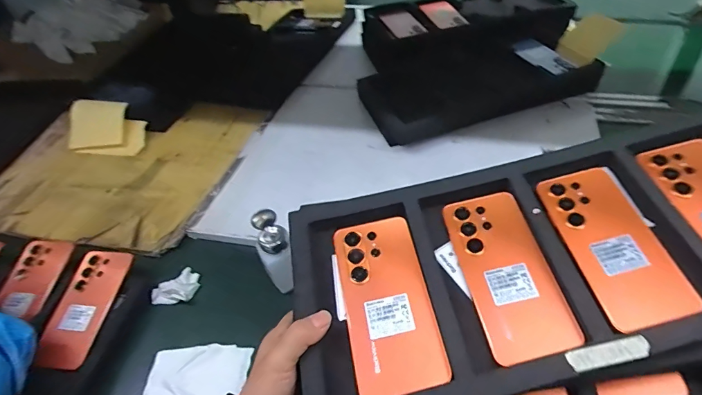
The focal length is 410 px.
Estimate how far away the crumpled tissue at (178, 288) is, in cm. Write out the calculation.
Opposite edges: (151, 303), (200, 274)
True span parallel to the image plane ≈ 8.4 cm
Apparent span = √((200 − 151)² + (303 − 274)²) = 57 px
Distance from the camera = focal length × true span ÷ apparent span = 410 × 8.4 ÷ 57 = 60.4 cm
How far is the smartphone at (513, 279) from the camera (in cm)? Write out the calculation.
Opposite edges: (482, 196), (542, 357)
True span parallel to the image plane ≈ 16.1 cm
Apparent span = √((542 − 482)² + (357 − 196)²) = 172 px
Distance from the camera = focal length × true span ÷ apparent span = 410 × 16.1 ÷ 172 = 38.4 cm
